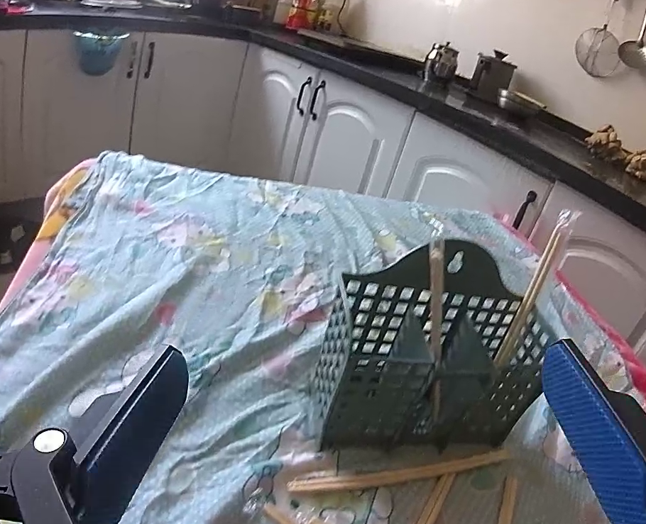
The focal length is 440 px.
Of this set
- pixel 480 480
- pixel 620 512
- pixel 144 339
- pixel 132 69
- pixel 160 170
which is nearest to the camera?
pixel 620 512

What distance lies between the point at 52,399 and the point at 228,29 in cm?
145.4

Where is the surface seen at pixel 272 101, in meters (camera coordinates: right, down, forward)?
(-0.178, -0.546, 1.427)

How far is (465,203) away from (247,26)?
1.13m

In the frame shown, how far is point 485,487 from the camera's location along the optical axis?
12.33 inches

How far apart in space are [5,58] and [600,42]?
181.4 centimetres

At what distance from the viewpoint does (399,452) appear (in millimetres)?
334

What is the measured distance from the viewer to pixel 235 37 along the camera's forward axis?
4.670 feet

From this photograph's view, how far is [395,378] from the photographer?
0.29 m

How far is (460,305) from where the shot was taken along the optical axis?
0.35 metres

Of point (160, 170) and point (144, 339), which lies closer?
point (144, 339)

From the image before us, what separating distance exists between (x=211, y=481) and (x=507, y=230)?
71.0 centimetres

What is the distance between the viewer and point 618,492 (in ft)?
0.22

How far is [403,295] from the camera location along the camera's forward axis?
337 millimetres

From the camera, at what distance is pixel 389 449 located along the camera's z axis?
1.093 ft

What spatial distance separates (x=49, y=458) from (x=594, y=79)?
1.48 meters

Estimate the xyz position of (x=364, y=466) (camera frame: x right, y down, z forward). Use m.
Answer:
(0.030, 0.160, 0.313)

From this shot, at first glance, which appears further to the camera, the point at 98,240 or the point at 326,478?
the point at 98,240

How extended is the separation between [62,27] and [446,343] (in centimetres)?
137.1

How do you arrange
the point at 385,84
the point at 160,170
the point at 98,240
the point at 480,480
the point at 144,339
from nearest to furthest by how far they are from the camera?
the point at 480,480, the point at 144,339, the point at 98,240, the point at 160,170, the point at 385,84

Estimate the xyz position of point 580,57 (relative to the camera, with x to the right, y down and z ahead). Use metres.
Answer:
(0.796, -0.634, 1.084)

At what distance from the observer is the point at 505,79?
1.24m

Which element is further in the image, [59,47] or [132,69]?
[132,69]
